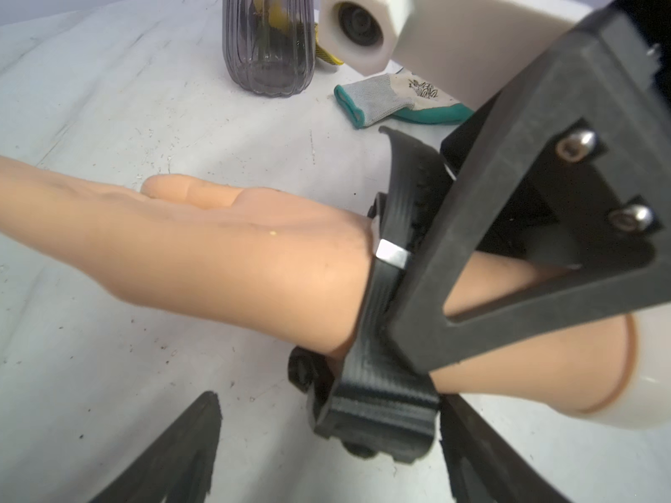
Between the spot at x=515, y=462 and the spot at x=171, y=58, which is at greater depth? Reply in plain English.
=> The spot at x=171, y=58, I'd say.
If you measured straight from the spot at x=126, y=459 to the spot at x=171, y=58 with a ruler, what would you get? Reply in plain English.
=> Close to 39 cm.
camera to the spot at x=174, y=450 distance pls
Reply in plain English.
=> Depth: 7 cm.
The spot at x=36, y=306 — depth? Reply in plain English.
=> It's about 16 cm away.
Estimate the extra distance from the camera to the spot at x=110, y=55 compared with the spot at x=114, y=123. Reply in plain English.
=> That's about 7 cm.
